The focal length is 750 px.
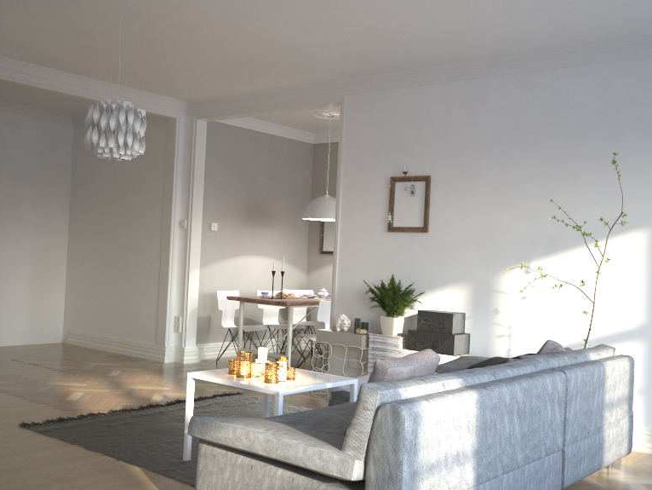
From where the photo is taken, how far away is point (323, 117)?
8.55 metres

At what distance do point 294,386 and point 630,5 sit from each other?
2989 millimetres

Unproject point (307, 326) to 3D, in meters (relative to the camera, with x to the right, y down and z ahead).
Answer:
(-0.24, 1.06, 9.76)

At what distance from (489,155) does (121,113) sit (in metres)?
2.88

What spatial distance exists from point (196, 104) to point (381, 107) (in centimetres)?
237

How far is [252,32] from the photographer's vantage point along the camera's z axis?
5.44 metres

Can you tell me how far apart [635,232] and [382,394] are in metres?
3.17

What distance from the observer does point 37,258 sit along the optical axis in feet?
29.5

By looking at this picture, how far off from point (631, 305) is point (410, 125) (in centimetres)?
231

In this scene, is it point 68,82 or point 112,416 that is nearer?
point 112,416

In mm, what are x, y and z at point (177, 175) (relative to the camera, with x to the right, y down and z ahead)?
(-1591, -748, 8084)

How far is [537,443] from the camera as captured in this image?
3502 millimetres

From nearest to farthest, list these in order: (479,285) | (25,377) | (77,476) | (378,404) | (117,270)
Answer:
(378,404), (77,476), (479,285), (25,377), (117,270)

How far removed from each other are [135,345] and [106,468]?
14.2 feet

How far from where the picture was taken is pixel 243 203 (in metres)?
8.87

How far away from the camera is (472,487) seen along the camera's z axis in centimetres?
303

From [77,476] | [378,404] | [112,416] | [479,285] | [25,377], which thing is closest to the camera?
[378,404]

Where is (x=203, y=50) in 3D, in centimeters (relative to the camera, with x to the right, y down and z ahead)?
(-97, -154, 598)

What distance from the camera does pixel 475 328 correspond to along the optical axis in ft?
19.3

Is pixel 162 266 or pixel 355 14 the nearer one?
pixel 355 14

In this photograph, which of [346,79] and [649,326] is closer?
[649,326]

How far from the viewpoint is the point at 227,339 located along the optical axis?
873 centimetres

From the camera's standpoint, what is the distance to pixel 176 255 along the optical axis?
811cm
